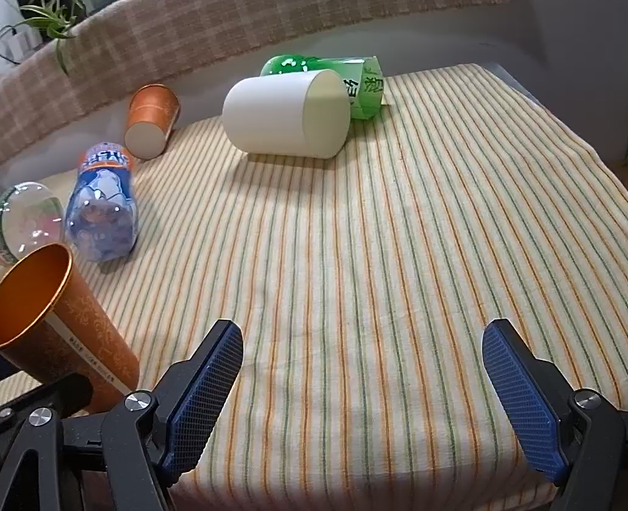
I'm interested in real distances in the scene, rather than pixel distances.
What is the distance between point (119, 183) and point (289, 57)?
21.0 centimetres

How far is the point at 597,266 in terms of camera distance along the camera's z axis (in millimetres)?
167

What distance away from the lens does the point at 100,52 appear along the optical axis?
0.408 meters

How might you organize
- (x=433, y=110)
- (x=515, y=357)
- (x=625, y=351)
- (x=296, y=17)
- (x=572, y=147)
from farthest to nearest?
(x=296, y=17)
(x=433, y=110)
(x=572, y=147)
(x=625, y=351)
(x=515, y=357)

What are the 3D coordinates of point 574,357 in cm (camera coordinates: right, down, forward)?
(12.1, 5.2, 14.2)

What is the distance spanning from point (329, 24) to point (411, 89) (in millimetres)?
144

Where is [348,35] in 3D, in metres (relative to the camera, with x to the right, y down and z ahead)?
(0.038, -0.276, 0.413)

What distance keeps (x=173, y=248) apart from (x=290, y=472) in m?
0.192

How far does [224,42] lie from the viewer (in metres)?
0.415

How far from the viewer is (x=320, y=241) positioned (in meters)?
0.244

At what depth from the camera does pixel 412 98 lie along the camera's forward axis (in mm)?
353

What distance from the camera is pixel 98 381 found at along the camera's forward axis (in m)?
0.170

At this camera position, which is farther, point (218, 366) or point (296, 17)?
point (296, 17)

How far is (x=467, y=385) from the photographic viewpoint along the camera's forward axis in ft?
0.502

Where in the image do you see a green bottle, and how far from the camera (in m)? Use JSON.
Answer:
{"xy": [367, 87], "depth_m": 0.314}

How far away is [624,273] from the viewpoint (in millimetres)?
157

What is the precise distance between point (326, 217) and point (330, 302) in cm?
7.3

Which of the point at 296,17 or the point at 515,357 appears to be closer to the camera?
the point at 515,357
